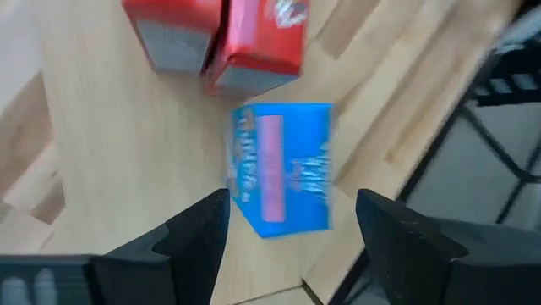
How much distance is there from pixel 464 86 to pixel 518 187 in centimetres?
152.8

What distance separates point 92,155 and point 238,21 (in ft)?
0.573

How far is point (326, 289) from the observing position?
1.159 feet

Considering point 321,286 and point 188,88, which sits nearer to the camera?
point 188,88

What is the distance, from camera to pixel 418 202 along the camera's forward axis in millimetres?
388

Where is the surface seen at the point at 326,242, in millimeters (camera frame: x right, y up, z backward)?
(69, -112, -348)

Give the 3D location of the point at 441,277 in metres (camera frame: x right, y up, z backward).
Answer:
(0.039, -0.028, -0.062)

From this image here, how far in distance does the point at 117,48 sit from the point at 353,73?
0.258 metres

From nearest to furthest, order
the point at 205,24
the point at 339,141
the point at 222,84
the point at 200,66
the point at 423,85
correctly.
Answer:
the point at 205,24
the point at 222,84
the point at 200,66
the point at 339,141
the point at 423,85

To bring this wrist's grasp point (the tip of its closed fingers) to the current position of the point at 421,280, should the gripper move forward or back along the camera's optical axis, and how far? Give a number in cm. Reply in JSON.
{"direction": "back", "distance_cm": 4.1}

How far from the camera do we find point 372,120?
355 millimetres

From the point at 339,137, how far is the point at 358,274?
0.611 feet

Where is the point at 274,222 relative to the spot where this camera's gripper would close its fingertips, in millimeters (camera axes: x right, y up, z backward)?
(-9, -16, -31)

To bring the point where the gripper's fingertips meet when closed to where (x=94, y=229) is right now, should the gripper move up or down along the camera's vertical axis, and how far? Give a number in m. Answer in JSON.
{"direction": "down", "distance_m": 0.043}

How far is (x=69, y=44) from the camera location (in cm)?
21.2

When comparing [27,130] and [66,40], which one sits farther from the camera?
[27,130]

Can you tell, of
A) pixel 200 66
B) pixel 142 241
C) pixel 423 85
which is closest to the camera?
pixel 142 241

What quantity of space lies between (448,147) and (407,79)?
12.9 cm

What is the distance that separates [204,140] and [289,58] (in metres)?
0.138

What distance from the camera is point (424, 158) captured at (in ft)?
1.266

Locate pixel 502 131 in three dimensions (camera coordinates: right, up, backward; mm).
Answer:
(1177, 117, -1381)

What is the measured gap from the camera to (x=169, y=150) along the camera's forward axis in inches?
9.49

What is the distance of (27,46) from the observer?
238mm

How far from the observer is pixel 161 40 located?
0.494 ft

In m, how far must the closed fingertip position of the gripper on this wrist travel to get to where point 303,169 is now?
0.035

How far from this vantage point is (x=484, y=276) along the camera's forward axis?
5.1 cm
